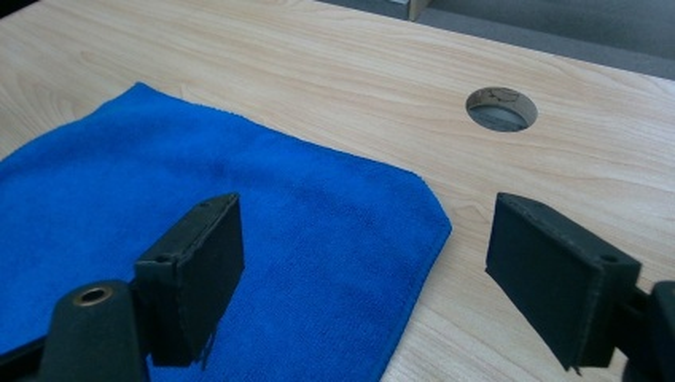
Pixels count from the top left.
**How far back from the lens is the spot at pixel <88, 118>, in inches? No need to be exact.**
Depth: 11 inches.

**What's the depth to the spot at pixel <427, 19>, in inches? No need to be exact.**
Looks like 55 inches.

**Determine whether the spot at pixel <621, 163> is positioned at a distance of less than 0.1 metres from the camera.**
no

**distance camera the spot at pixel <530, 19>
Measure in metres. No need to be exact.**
Maybe 1.33 metres.

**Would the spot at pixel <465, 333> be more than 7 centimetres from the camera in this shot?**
yes

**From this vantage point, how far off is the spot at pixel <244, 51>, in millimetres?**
The depth is 326 millimetres.

